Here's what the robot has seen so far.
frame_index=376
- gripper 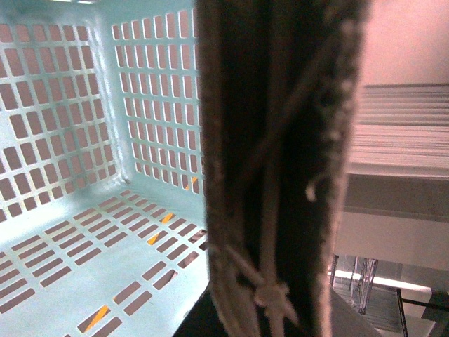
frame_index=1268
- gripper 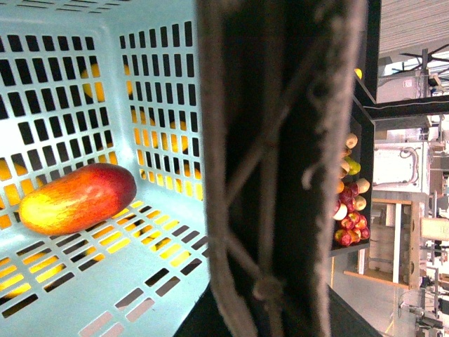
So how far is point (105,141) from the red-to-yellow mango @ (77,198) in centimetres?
8.9 cm

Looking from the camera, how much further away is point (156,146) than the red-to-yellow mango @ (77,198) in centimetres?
7.9 cm

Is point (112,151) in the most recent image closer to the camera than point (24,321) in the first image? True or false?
false

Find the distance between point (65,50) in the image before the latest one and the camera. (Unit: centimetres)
27.2 cm

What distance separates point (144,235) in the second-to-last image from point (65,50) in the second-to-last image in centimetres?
20.0 cm

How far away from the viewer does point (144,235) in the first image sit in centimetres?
29.2 cm

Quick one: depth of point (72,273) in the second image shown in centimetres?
26.5 cm

